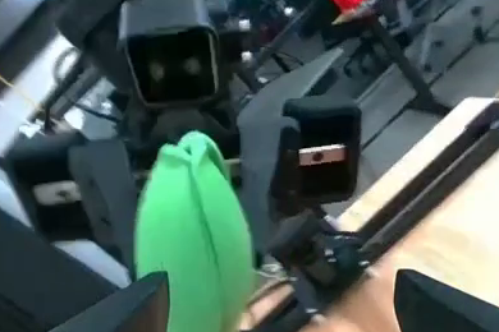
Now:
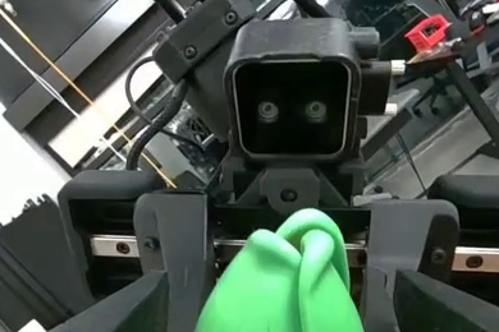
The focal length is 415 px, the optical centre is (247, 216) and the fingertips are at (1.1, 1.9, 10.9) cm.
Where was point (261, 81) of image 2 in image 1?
[147, 47]
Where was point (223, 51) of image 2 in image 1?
[112, 21]
